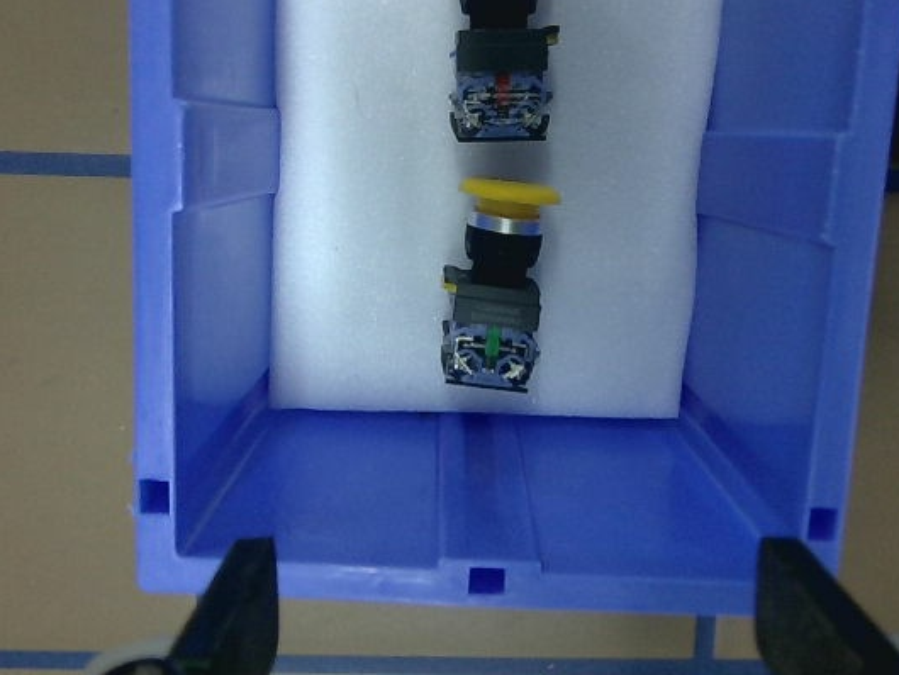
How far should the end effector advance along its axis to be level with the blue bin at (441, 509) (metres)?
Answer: The axial distance from the jaws to the blue bin at (441, 509) is 0.097 m.
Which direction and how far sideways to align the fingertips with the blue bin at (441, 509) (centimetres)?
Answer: Compared with the fingertips, the blue bin at (441, 509) sits off to the side by 1.9 cm left.
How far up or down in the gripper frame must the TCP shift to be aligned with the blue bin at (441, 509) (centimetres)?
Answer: The TCP, moving up or down in the end effector's frame to center on the blue bin at (441, 509), needs to go 3.2 cm down.
